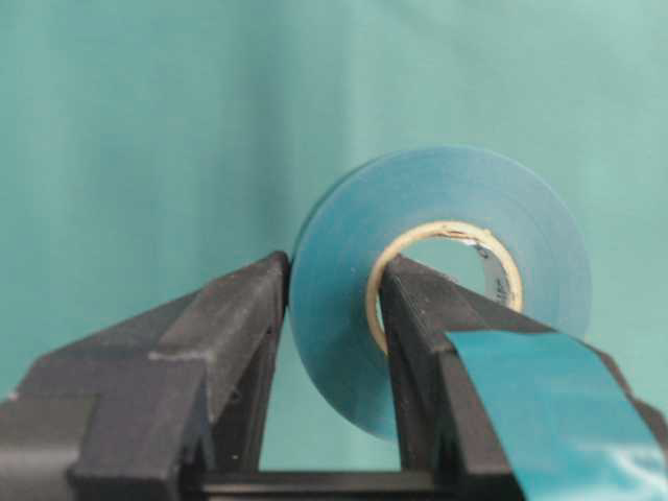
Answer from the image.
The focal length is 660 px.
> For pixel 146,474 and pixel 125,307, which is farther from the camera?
Pixel 125,307, I'd say.
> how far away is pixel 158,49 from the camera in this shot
The depth is 24.6 cm.
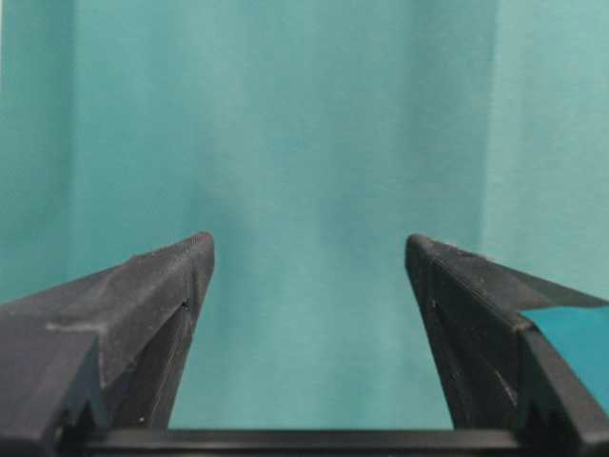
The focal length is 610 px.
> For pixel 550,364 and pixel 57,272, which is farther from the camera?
Pixel 57,272, I'd say.
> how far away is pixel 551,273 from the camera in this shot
The depth is 22.7 cm.
